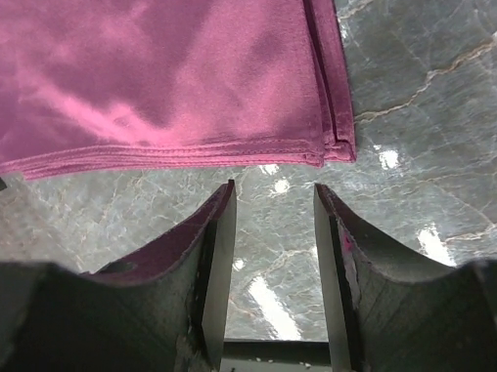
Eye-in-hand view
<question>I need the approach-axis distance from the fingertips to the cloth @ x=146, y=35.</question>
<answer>2.8 in</answer>
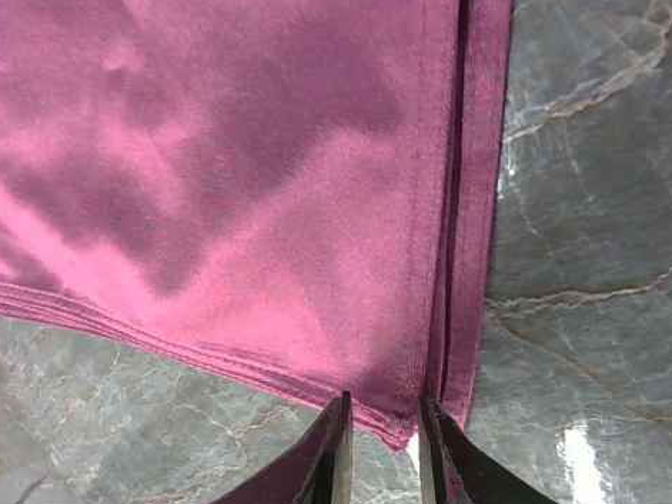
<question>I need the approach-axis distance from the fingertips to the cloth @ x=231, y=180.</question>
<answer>1.7 in</answer>
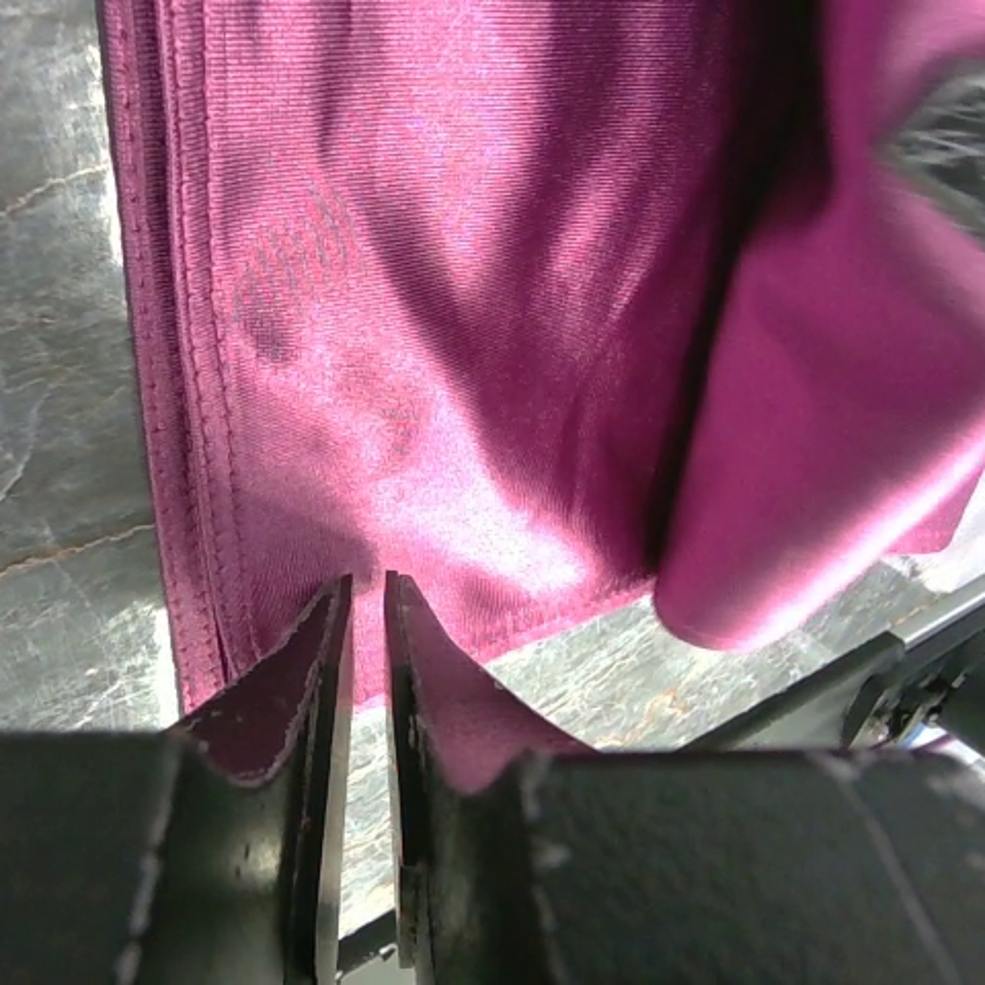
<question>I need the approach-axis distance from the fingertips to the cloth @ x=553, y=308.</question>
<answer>1.4 in</answer>
